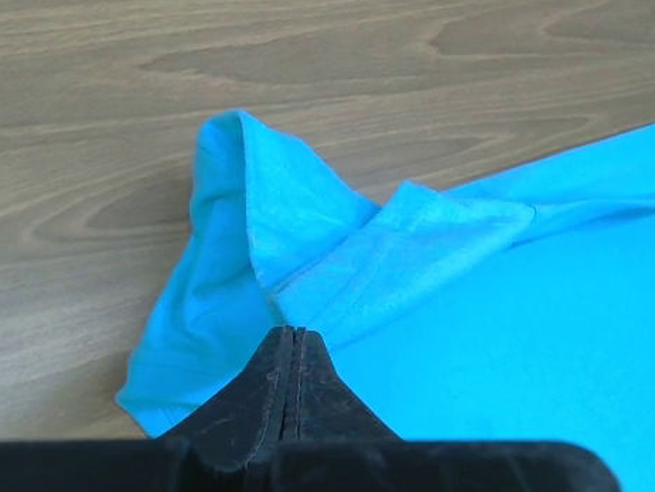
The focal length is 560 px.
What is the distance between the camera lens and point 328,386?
0.323 feet

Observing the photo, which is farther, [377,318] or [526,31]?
[526,31]

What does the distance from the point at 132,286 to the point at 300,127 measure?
0.428 feet

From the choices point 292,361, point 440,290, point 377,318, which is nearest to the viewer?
point 292,361

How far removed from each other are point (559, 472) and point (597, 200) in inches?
15.41

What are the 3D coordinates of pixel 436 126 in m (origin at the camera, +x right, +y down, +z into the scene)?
(0.070, -0.076, 0.362)

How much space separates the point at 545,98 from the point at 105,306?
33.0 cm

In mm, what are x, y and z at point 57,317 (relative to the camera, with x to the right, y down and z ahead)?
(-125, 33, 251)

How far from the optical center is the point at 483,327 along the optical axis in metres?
0.339

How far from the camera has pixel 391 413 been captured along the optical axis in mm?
302

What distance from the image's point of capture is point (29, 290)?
0.249 meters

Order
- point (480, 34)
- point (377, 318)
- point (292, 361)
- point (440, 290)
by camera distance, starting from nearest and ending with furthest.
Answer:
point (292, 361)
point (377, 318)
point (440, 290)
point (480, 34)

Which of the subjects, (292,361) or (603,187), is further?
(603,187)

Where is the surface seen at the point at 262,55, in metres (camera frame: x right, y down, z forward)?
(-0.037, -0.109, 0.323)

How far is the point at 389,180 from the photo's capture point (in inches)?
13.35

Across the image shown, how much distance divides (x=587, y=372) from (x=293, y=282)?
233 millimetres

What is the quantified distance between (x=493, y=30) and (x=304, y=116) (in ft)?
0.553

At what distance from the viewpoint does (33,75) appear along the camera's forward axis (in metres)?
0.270

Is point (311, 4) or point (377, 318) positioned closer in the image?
point (377, 318)

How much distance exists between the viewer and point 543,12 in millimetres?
426

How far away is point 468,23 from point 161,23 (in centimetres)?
21.0

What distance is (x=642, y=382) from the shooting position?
0.384m

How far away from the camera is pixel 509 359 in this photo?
1.120 feet
